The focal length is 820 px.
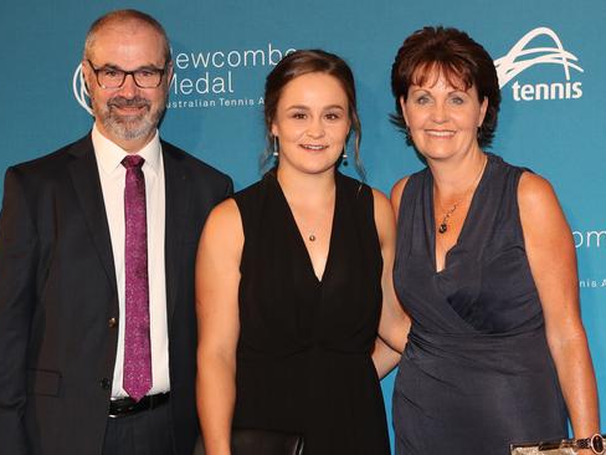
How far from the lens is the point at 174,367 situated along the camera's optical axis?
2.52 m

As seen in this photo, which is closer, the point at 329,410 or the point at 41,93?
the point at 329,410

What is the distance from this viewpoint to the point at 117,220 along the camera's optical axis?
249 cm

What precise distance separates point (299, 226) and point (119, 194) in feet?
1.84

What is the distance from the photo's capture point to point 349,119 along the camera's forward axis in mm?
2509

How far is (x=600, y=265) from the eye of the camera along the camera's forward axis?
292cm

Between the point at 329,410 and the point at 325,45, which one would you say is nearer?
the point at 329,410

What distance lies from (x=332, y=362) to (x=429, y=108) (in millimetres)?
811

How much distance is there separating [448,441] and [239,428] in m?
0.62

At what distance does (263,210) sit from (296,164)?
0.59ft

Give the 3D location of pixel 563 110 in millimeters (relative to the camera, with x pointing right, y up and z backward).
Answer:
(927, 418, -2912)

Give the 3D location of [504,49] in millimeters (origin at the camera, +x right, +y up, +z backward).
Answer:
(724, 639, -2933)

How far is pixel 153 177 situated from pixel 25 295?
0.53m

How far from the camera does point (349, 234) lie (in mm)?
2538

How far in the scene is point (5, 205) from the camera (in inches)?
93.7

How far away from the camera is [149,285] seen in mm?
2506

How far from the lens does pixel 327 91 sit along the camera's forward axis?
2.43 metres

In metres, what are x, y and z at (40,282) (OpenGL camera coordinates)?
(-0.77, -0.16, -2.42)

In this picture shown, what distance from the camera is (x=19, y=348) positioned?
2379mm

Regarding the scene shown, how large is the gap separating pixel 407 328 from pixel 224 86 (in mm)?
1190

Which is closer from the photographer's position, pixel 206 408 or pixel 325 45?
pixel 206 408
